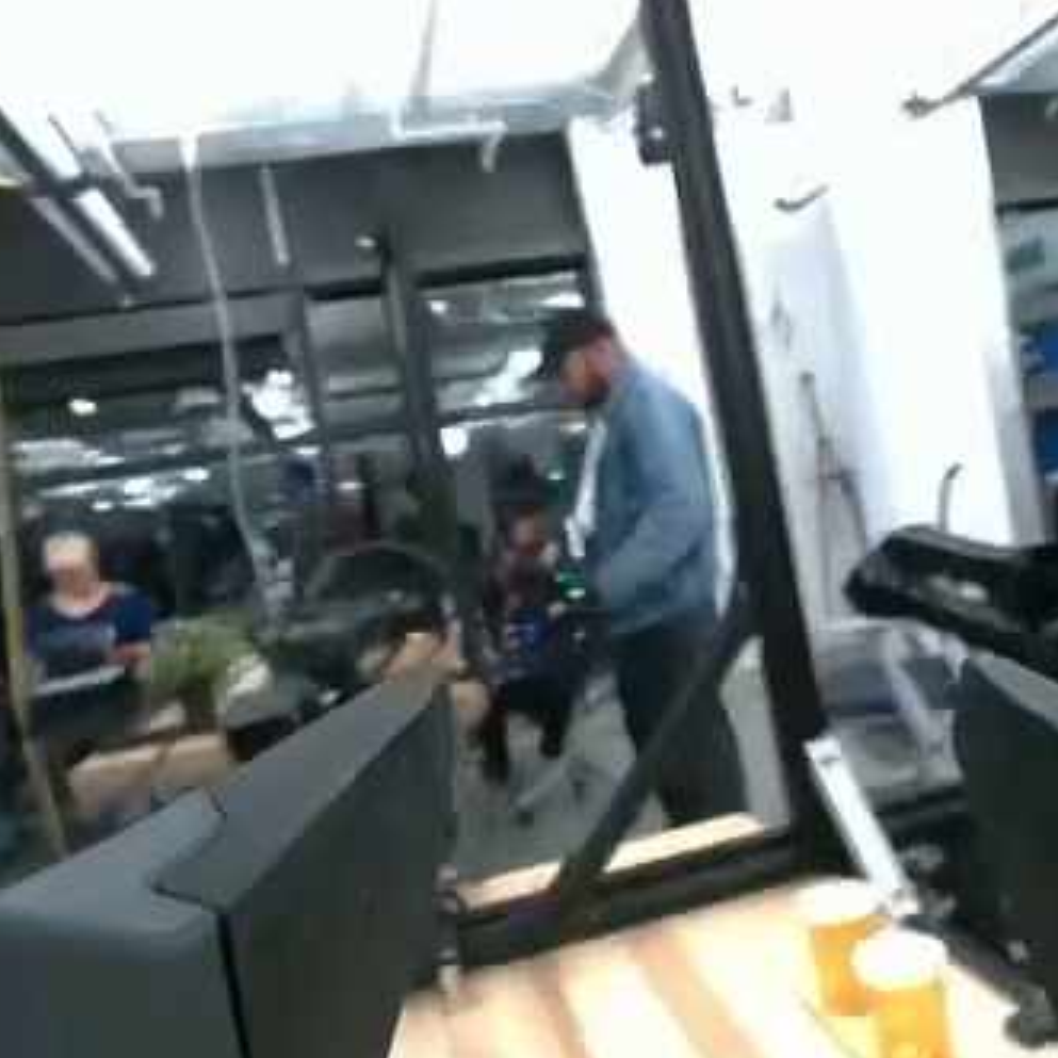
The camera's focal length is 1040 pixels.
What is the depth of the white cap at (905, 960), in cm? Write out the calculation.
True span ≈ 4.9 cm
Opposite edges: (855, 960), (947, 960)
Span in pixels = 947 − 855 = 92 px
Distance = focal length × true span ÷ span in pixels = 1040 × 4.9 ÷ 92 = 55.4 cm
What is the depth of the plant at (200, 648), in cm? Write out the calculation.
True span ≈ 19.5 cm
Opposite edges: (176, 700), (216, 617)
Span in pixels = √((216 − 176)² + (700 − 617)²) = 92 px
Distance = focal length × true span ÷ span in pixels = 1040 × 19.5 ÷ 92 = 220.4 cm
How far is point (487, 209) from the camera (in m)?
4.560
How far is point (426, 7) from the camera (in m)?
3.700
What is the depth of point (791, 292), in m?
4.210
